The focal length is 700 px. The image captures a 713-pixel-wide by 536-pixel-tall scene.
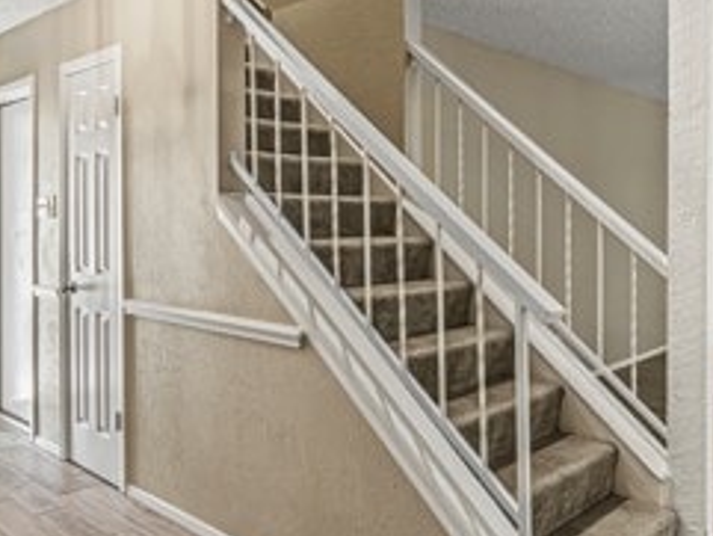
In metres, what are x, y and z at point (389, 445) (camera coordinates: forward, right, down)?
(2.13, 0.12, 0.51)

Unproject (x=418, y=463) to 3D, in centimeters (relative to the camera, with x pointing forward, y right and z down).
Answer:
(207, 20, 55)

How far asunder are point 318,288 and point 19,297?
9.53 ft

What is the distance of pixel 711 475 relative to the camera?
2418 mm

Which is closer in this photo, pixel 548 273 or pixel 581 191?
pixel 581 191

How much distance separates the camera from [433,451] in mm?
2065

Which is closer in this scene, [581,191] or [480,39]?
[581,191]

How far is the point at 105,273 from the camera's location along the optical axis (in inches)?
139

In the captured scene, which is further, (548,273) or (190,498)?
(548,273)

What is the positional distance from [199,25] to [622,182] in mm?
3822

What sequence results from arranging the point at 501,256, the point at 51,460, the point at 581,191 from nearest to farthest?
the point at 501,256 < the point at 581,191 < the point at 51,460

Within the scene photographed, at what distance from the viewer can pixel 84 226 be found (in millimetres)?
3697

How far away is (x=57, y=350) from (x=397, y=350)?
7.20ft

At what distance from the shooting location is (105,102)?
3.48 metres

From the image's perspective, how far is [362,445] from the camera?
2.23 m

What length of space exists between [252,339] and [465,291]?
97 cm

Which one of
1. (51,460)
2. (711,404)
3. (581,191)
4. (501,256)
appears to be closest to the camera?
(501,256)

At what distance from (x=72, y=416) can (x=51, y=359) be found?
34cm

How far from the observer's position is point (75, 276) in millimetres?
3752

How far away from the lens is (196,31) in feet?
9.32

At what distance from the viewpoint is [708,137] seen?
224cm

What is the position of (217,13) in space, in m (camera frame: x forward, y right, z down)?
(2.74, -0.52, -1.00)

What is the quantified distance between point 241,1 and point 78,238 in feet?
5.29
